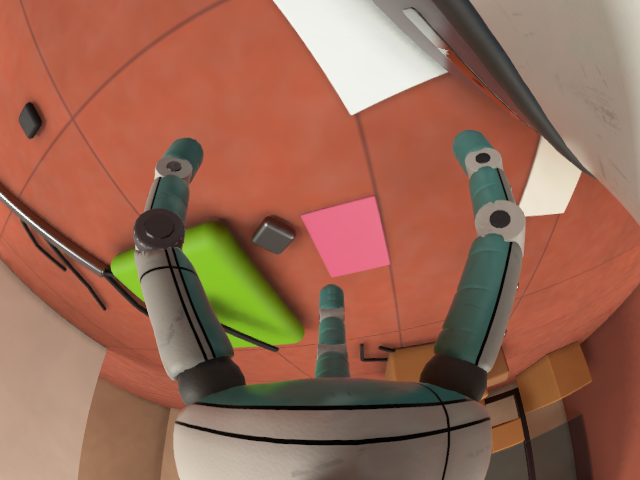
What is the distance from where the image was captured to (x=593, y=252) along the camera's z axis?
1.339ft

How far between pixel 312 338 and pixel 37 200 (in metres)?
0.71

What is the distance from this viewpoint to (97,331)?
727 mm

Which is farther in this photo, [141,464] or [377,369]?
[141,464]

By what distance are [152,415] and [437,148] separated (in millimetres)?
3792

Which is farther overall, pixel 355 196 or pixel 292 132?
pixel 355 196

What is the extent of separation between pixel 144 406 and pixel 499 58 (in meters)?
3.75

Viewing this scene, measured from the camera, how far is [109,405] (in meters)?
1.77

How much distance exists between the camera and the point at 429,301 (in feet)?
1.64

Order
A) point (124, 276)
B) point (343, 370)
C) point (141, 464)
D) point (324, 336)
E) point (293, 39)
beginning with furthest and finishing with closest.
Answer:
1. point (141, 464)
2. point (124, 276)
3. point (293, 39)
4. point (324, 336)
5. point (343, 370)

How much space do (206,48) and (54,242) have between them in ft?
1.66

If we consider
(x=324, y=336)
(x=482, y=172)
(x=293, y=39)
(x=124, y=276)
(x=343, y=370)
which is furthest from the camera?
(x=124, y=276)

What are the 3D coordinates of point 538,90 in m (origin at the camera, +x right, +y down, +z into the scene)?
(0.090, -0.061, 0.067)

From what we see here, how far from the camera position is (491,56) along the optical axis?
76 millimetres

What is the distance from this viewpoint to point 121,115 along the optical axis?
225 mm

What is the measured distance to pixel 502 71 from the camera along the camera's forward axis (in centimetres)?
8.0

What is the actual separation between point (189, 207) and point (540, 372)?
1.98 m

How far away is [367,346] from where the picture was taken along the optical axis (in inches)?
25.77

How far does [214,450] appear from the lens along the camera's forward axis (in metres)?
0.03

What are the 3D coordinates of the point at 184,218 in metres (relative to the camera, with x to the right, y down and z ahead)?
(-0.041, -0.007, 0.072)

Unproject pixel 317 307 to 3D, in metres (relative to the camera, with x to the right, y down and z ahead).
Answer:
(-0.005, 0.134, 0.504)

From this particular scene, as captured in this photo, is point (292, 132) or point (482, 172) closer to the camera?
point (482, 172)

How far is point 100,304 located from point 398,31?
84.5cm
